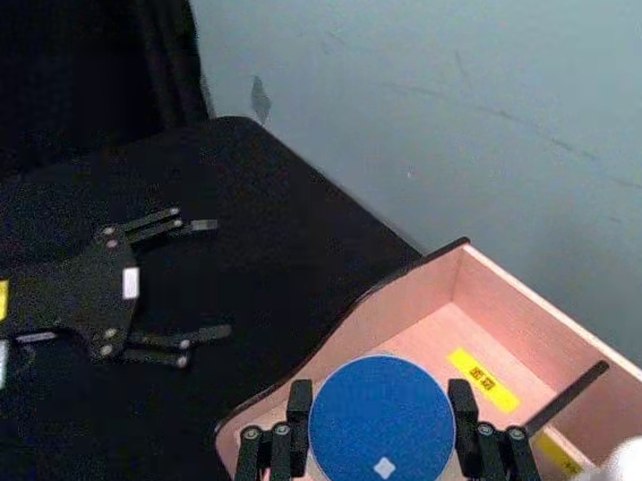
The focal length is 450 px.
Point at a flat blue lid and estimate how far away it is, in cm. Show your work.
Position in the image: (383, 420)
Endpoints: (309, 424), (453, 418)
Span in the image = sqrt((453 - 309)**2 + (424 - 418)**2) = 144 px
Actual span ~ 4.7 cm
Depth = focal length * actual span / span in the image = 450 * 4.7 / 144 = 14.7 cm
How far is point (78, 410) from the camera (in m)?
0.353
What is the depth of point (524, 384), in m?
0.274
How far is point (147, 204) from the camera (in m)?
0.560
